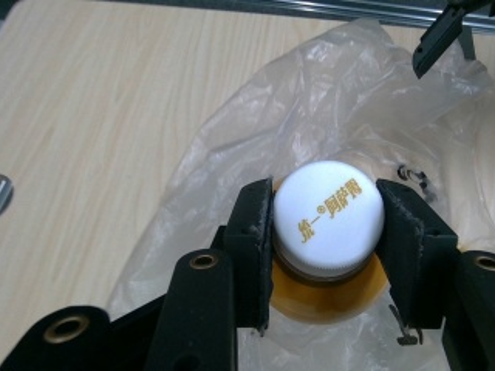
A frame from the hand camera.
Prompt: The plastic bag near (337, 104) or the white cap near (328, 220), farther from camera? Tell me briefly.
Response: The farther one is the plastic bag.

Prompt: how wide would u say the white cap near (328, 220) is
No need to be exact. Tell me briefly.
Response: I'd put it at 0.03 m.

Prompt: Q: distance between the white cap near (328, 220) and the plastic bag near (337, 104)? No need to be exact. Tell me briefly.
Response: Around 0.16 m, point to point.

